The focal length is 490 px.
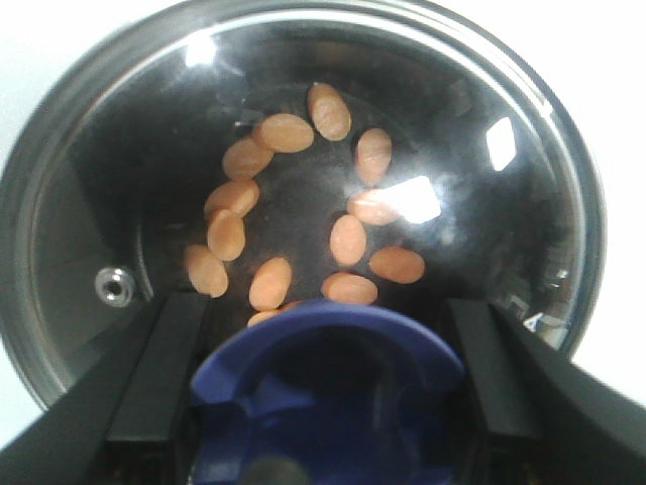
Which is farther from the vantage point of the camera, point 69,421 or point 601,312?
point 601,312

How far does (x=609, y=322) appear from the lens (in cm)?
26.5

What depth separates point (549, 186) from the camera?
8.35 inches

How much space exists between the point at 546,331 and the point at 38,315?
0.198m

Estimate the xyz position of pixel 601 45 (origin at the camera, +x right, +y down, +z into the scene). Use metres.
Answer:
(0.130, -0.082, 0.234)

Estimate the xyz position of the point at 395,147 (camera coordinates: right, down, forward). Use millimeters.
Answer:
(33, -34, 228)

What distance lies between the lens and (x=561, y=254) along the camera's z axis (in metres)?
0.215

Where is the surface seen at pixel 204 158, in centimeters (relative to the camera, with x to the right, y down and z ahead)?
(-5.2, -2.7, 21.8)

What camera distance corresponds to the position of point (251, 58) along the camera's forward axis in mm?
193

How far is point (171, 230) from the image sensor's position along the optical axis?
0.222 m

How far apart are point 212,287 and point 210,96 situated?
0.085 metres

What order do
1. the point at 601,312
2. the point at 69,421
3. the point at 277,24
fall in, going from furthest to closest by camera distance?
the point at 601,312, the point at 277,24, the point at 69,421

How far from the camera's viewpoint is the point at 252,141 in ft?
0.718

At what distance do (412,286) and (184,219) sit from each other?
11.2 cm

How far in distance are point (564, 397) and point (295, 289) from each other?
0.167m

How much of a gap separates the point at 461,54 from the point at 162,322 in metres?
0.175

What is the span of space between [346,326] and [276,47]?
126mm

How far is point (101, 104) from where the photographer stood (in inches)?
5.78

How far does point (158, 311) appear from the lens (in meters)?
0.098

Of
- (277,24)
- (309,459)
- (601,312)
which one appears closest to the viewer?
(309,459)

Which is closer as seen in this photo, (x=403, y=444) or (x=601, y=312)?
(x=403, y=444)

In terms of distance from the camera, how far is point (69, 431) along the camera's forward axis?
6.9 centimetres

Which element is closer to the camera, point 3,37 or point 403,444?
point 403,444
